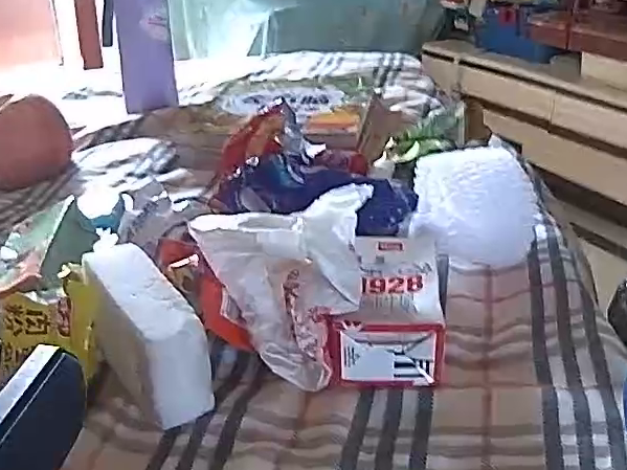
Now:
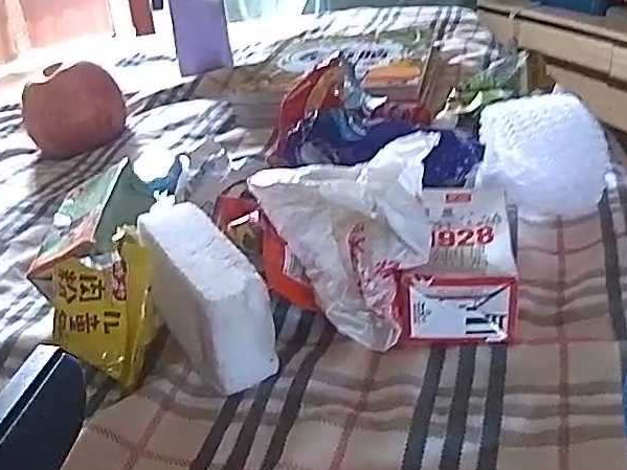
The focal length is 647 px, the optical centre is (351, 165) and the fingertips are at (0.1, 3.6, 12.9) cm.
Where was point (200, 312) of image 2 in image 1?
[140, 350]
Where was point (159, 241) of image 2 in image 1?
[102, 279]
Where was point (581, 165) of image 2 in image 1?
[511, 217]
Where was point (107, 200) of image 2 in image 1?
[53, 236]
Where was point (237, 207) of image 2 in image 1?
[177, 250]
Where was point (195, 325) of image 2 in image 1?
[134, 361]
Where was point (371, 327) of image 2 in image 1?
[303, 368]
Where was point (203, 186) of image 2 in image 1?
[145, 227]
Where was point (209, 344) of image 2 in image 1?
[148, 380]
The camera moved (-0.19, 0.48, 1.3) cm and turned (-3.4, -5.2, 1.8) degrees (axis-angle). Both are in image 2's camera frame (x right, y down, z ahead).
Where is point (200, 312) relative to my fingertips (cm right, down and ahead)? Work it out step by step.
In image 1: (140, 350)
Lens distortion: too large to triangulate
Depth by eye ≈ 22.8 cm
Right of the camera ≈ -5.5 cm
Down from the camera ≈ 5.4 cm
Offset = (right, down, depth) - fingertips = (-5.5, 5.4, 22.8) - (0.1, 3.6, 12.9) = (-5.6, 1.8, 9.9) cm
Between the fingers? no
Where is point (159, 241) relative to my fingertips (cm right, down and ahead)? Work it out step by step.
In image 1: (102, 279)
Lens distortion: too large to triangulate
Depth by eye ≈ 25.7 cm
Right of the camera ≈ -7.9 cm
Down from the camera ≈ 3.1 cm
Offset = (right, down, depth) - fingertips = (-7.9, 3.1, 25.7) - (0.1, 3.6, 12.9) = (-8.0, -0.5, 12.8) cm
Between the fingers? no
